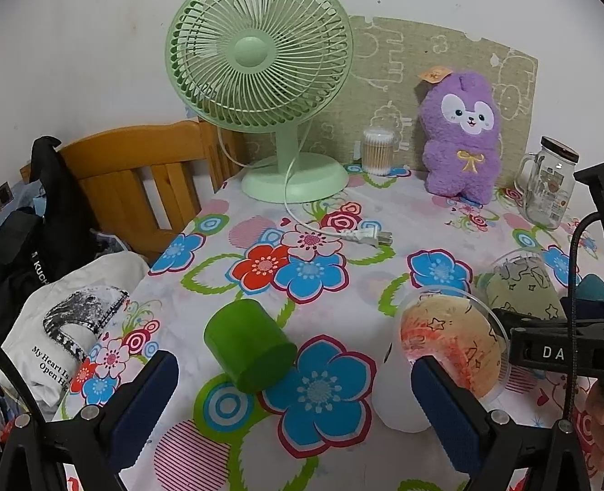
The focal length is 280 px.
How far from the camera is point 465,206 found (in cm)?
37.7

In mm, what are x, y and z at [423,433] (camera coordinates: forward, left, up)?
(145, -85, -125)

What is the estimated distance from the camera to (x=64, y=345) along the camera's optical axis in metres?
0.280

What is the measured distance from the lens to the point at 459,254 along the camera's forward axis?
29.0cm

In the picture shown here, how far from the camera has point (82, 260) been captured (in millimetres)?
616

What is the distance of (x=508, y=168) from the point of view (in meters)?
0.429

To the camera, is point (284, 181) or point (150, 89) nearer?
point (284, 181)

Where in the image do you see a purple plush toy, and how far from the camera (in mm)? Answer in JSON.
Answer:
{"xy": [461, 134], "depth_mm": 346}

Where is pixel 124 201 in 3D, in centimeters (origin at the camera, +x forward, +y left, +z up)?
(65.2, 48.3, 13.3)

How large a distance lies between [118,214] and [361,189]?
2.225ft

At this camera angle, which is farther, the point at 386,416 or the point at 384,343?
the point at 384,343

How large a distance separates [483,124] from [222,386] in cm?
47.4

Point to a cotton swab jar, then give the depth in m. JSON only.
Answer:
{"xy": [378, 152], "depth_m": 0.443}

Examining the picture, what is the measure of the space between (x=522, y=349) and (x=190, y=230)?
376 millimetres

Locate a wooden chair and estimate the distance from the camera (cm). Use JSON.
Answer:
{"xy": [140, 179], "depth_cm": 62.3}

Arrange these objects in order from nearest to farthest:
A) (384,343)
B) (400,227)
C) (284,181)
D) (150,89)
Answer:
(384,343) < (400,227) < (284,181) < (150,89)

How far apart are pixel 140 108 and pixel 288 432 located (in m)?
0.674

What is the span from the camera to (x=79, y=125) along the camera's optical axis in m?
0.548

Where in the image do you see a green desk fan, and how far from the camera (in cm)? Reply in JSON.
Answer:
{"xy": [261, 70], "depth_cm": 25.3}

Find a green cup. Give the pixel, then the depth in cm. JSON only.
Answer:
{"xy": [247, 350], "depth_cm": 16.0}

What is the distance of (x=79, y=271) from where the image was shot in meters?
0.466

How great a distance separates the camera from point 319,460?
13.8cm

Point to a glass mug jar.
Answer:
(550, 188)
